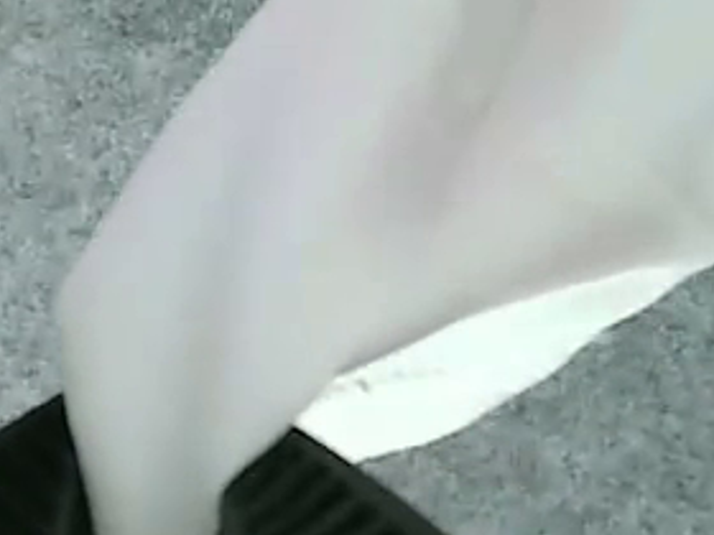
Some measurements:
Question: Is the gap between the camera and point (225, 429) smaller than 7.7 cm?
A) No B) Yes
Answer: A

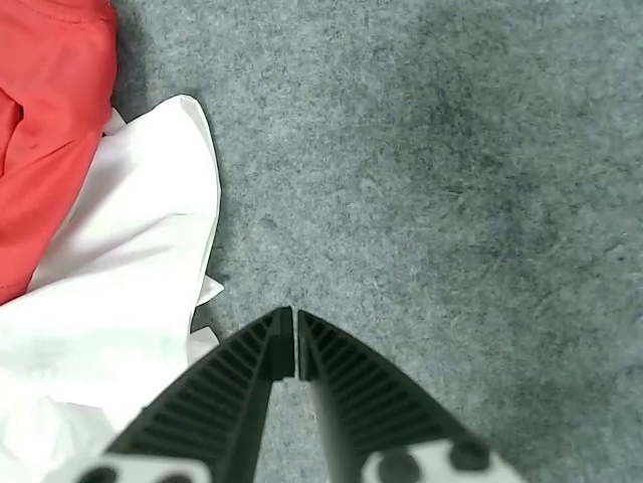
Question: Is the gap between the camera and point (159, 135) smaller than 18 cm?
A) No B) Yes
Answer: A

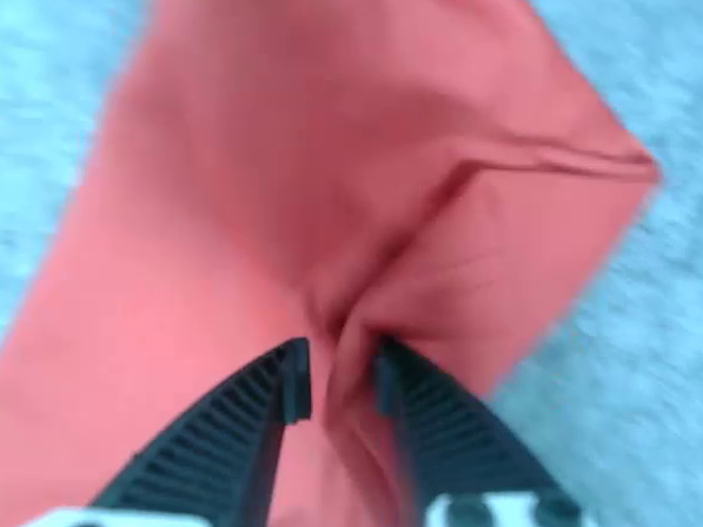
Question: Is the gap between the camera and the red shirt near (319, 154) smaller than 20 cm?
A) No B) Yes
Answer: B

